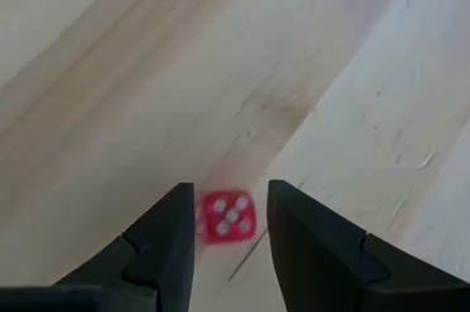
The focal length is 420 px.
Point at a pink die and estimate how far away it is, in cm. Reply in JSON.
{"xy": [229, 207], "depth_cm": 11.8}
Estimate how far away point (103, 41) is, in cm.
12.5
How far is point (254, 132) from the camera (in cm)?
12.7
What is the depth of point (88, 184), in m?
0.113
